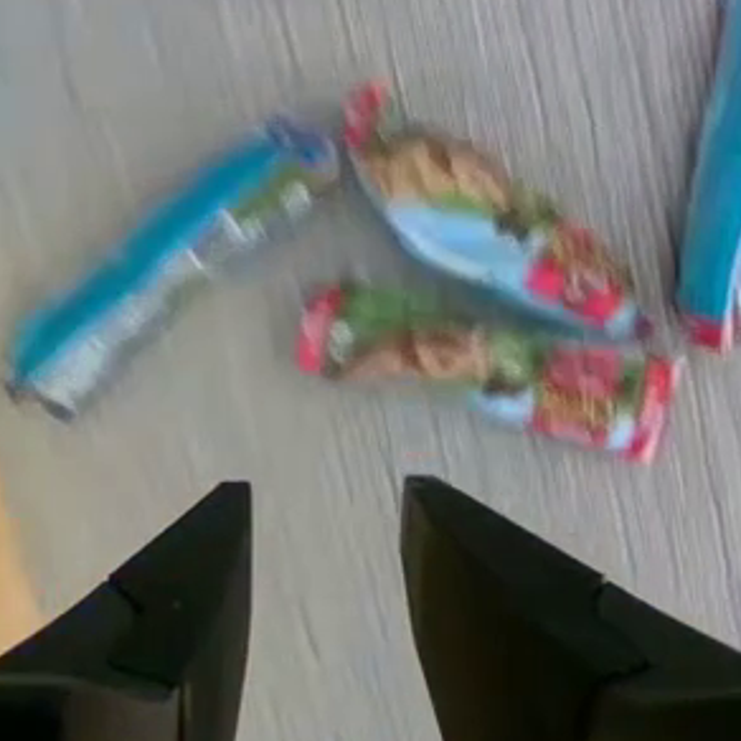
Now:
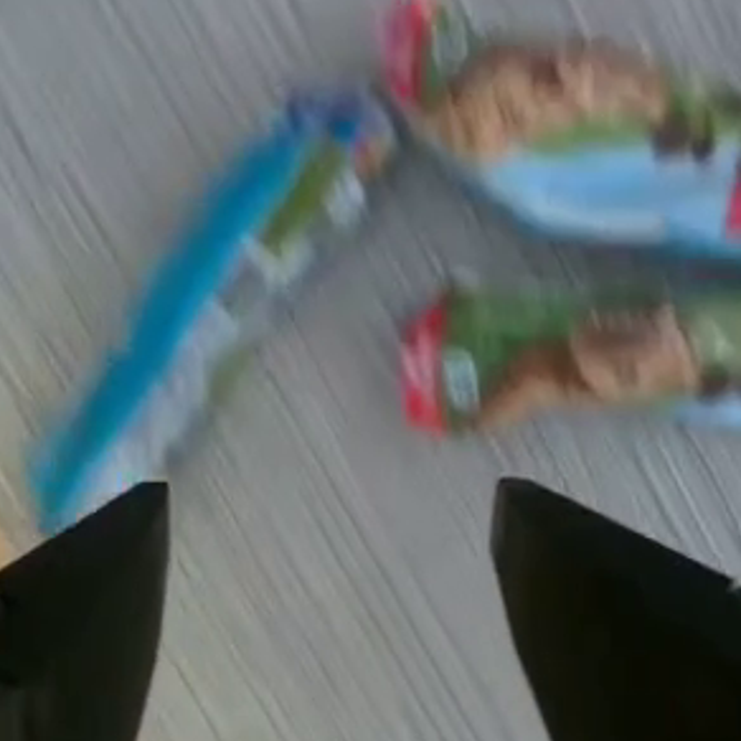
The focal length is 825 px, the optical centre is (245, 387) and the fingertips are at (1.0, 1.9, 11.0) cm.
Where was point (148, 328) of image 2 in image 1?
[136, 252]
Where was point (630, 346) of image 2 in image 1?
[450, 346]
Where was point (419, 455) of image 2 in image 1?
[299, 387]
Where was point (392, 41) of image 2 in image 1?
[353, 106]
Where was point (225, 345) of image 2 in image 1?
[189, 279]
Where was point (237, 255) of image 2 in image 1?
[213, 218]
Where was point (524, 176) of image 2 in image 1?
[414, 219]
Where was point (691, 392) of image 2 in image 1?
[481, 386]
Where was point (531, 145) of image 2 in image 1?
[423, 200]
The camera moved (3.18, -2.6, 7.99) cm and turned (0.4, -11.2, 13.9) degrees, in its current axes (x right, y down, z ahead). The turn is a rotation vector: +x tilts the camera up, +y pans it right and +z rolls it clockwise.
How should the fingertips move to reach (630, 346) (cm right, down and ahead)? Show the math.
Match in image 1: (450, 346)
Lens distortion: small
With the camera's turn undone = (450, 346) rotated by (-0.4, 11.2, -13.9) degrees = (614, 277)
Parallax in y = 277 - 346 = -69 px
Pixels from centre = 277 - 387 = -110 px
Depth = (focal length · move down - pixels from centre · move ahead) / parallax = (825 · (-2.6) - (-110) · 7.99) / (-69) = (-2145 - (-878.9)) / (-69) = -1266.1 / (-69) = 18.3 cm
Right of the camera = (x - centre x) · depth / focal length = (630 - 245) · 18.3 / 825 = 8.5 cm
Down from the camera = (y - centre y) · depth / focal length = (346 - 387) · 18.3 / 825 = -0.9 cm
From the fingertips = (right, down, depth) - fingertips = (8.5, -0.9, 18.3) - (1.0, 1.9, 11.0) = (7.5, -2.8, 7.3) cm
Between the fingers? no
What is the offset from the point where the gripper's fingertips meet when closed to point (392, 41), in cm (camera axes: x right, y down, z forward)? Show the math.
Match in image 1: (353, 106)
Lens distortion: small
With the camera's turn undone = (353, 106) rotated by (-0.4, 11.2, -13.9) degrees = (447, 64)
Parallax in x = 447 - 392 = 55 px
Pixels from centre = 447 - 245 = 202 px
Depth = (focal length · move right - pixels from centre · move ahead) / parallax = (825 · 3.18 - 202 · 7.99) / 55 = (2623.5 - 1613.98) / 55 = 1009.52 / 55 = 18.4 cm
Right of the camera = (x - centre x) · depth / focal length = (392 - 245) · 18.4 / 825 = 3.3 cm
Down from the camera = (y - centre y) · depth / focal length = (41 - 387) · 18.4 / 825 = -7.7 cm
From the fingertips = (right, down, depth) - fingertips = (3.3, -7.7, 18.4) - (1.0, 1.9, 11.0) = (2.3, -9.6, 7.4) cm
Between the fingers? no
